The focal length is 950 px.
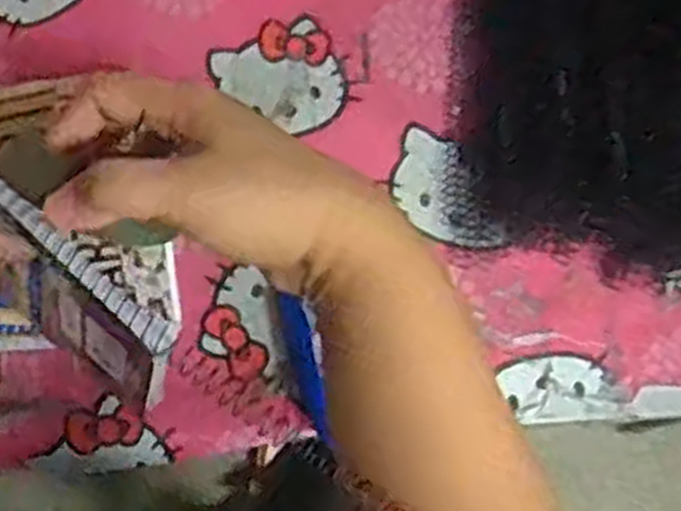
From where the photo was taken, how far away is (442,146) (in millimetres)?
590

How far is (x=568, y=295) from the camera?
0.577 m

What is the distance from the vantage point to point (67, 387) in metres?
0.516

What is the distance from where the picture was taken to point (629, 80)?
1.863ft

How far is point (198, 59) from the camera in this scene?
0.575 metres

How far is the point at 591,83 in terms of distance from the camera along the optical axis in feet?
1.882

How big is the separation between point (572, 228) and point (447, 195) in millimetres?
71

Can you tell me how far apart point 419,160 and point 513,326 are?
11.1 centimetres

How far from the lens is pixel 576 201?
57.2 cm

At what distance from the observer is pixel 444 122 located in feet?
1.952

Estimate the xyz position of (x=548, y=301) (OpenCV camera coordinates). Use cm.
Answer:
(11.3, 2.8, 57.5)

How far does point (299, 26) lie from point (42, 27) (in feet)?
0.512

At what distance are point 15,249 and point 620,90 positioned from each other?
1.158ft

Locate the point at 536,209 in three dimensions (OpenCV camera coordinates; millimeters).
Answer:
(105, -25, 569)

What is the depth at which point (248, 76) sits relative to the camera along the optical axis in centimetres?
58.0

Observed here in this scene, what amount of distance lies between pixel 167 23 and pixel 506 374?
0.287m

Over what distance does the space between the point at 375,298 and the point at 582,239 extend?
26.0 centimetres

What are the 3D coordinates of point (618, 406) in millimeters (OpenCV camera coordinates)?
(150, 85, 567)
